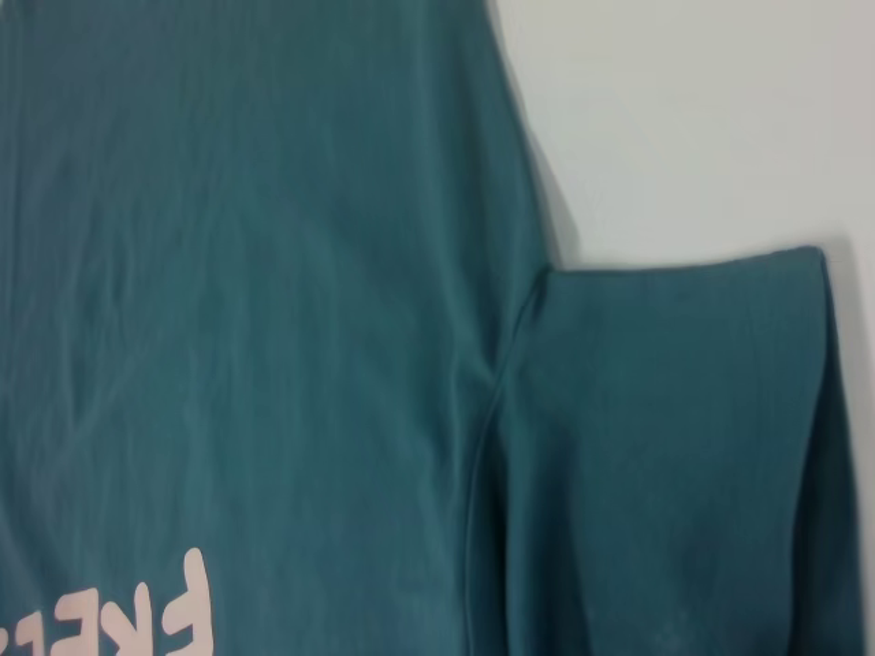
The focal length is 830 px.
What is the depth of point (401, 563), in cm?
26.2
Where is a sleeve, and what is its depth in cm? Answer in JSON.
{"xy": [666, 461], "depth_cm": 22.2}
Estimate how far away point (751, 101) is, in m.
0.235
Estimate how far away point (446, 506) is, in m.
0.255
